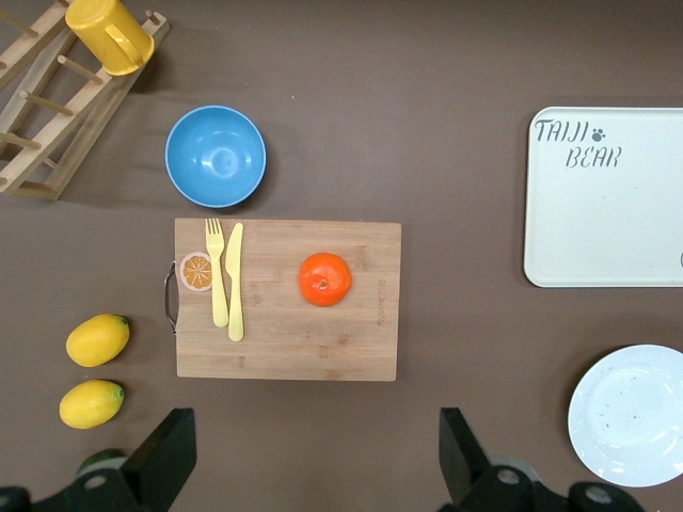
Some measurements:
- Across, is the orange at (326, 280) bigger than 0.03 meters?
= Yes.
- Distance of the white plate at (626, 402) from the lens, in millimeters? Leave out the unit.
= 641
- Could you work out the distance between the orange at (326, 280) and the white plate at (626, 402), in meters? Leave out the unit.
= 0.514
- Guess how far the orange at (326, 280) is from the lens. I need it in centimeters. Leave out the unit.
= 55.1
